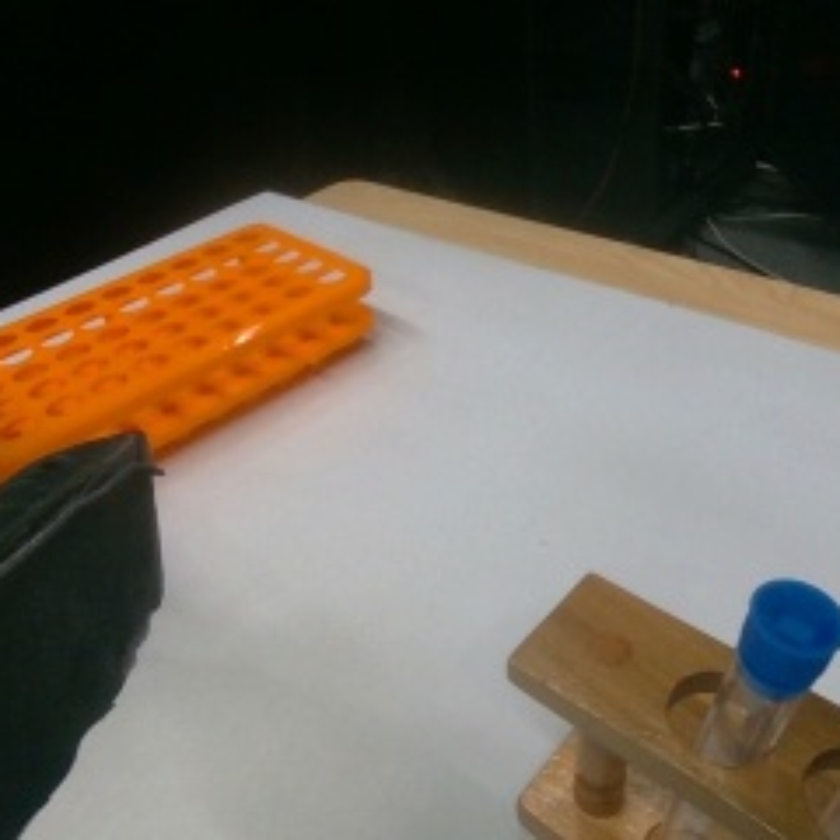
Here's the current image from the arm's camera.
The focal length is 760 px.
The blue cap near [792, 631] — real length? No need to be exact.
20 millimeters

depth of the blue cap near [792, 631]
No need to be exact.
135 millimeters

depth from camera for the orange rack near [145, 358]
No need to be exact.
381 millimeters

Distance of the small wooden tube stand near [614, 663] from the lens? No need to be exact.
175 millimeters

